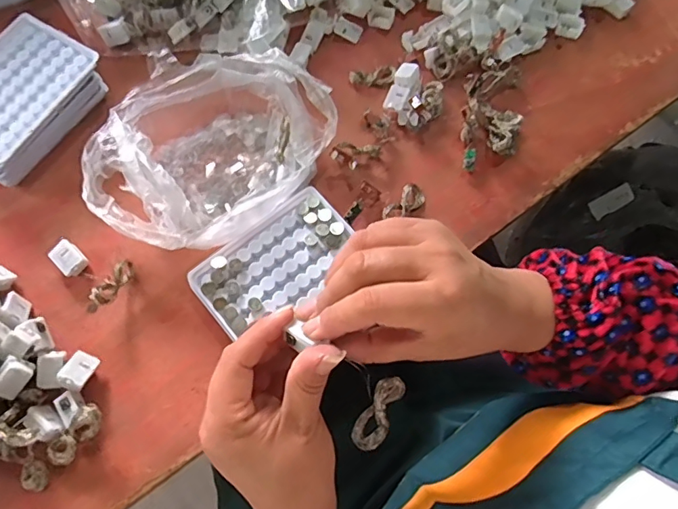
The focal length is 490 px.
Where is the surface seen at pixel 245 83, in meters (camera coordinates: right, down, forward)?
(-0.085, -0.154, 0.444)

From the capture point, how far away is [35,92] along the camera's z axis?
1.411 ft

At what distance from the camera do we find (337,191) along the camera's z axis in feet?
1.478

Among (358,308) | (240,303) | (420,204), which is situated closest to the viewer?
(358,308)

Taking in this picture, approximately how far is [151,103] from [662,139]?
114.1 cm

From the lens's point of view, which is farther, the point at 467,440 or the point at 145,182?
the point at 145,182

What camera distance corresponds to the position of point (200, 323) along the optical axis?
0.402 m

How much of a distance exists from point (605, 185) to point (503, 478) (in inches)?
27.49

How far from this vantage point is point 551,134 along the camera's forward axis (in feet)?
1.579

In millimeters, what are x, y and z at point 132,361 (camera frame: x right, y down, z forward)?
(-165, 85, 393)

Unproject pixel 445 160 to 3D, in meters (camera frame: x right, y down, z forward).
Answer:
(0.101, -0.089, 0.464)

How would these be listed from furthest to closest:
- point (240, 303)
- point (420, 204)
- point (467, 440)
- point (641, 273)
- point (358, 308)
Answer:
point (420, 204), point (240, 303), point (467, 440), point (641, 273), point (358, 308)

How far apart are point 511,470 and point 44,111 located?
1.510 ft

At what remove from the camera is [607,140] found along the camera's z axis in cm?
47.8

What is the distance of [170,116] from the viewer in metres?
0.460

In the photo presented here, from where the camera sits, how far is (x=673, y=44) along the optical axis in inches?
20.53

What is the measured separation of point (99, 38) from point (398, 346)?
1.428 feet

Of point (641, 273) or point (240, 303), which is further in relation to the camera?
point (240, 303)

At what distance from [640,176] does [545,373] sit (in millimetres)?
711

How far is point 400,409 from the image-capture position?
48.9cm

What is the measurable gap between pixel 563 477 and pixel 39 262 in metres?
0.421

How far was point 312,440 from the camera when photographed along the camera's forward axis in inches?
10.85

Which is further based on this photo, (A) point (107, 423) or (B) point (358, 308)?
(A) point (107, 423)
